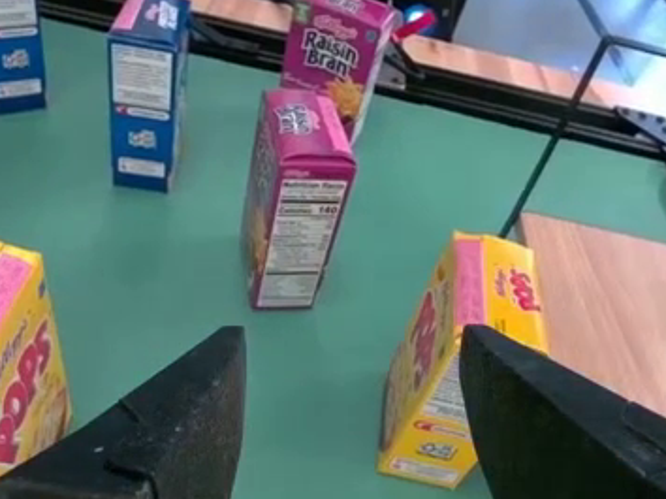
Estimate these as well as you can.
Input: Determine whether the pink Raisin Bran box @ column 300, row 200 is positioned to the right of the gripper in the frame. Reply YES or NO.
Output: NO
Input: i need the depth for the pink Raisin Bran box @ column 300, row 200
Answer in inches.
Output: 13.1 inches
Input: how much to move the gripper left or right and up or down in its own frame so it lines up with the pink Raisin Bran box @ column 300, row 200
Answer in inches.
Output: left by 0.7 inches, down by 1.3 inches
